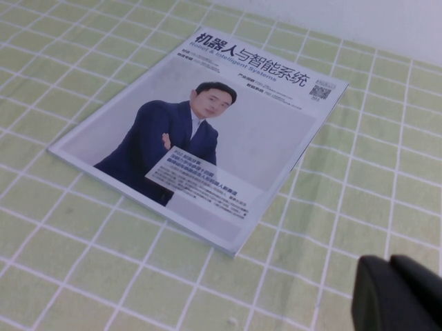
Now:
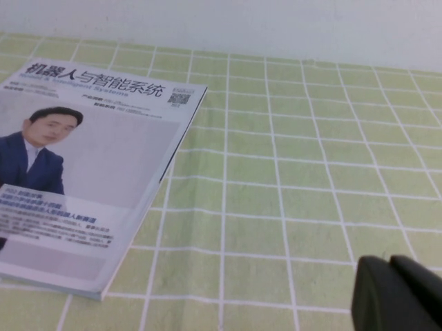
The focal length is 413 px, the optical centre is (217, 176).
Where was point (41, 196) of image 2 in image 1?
[200, 163]
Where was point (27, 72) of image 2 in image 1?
[197, 41]
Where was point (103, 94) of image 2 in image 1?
[255, 76]
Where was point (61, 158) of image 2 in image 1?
[217, 133]
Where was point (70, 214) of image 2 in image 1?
[218, 184]
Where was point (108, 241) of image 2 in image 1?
[244, 213]
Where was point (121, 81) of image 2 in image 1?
[272, 64]
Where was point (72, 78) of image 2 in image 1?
[232, 54]
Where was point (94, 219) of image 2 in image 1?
[236, 192]
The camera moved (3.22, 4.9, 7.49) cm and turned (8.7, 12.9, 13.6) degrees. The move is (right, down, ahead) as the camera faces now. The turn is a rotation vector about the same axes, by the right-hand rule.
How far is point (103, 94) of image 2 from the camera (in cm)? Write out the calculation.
Same point in image 1: (255, 76)
Lens distortion: small
Without the rotation = (255, 76) rotated by (-8.7, -12.9, -13.6) degrees = (146, 144)
Disparity in y = 144 - 94 = 50 px
Pixels from centre = 144 - 176 = -32 px
Depth = (focal length * move down - pixels from centre * move ahead) / disparity = (413 * 4.9 - (-32) * 7.49) / 50 = (2023.7 - (-239.68)) / 50 = 2263.38 / 50 = 45.3 cm
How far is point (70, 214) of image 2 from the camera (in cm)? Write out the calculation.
Same point in image 1: (218, 184)
Lens distortion: small
Without the rotation = (218, 184) rotated by (-8.7, -12.9, -13.6) degrees = (133, 259)
Disparity in x = 133 - 70 = 63 px
Pixels from centre = 133 - 217 = -84 px
Depth = (focal length * move right - pixels from centre * move ahead) / disparity = (413 * 3.22 - (-84) * 7.49) / 63 = (1329.86 - (-629.16)) / 63 = 1959.02 / 63 = 31.1 cm
